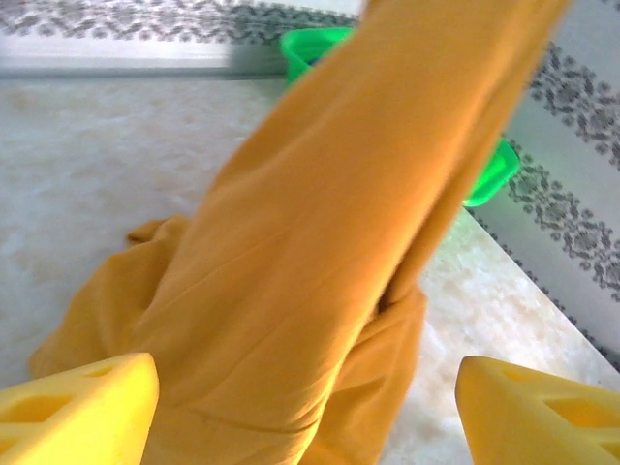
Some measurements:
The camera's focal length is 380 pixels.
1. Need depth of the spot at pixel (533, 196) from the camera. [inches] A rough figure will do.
24 in from the camera.
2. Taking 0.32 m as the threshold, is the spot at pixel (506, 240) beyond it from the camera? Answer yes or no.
Yes.
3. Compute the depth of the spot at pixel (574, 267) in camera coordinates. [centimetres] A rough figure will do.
It's roughly 59 cm from the lens.
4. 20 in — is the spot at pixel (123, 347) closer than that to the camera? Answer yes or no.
Yes.
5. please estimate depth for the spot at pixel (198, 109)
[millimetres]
About 533 mm from the camera.
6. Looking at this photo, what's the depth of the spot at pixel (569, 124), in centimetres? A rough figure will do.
About 55 cm from the camera.
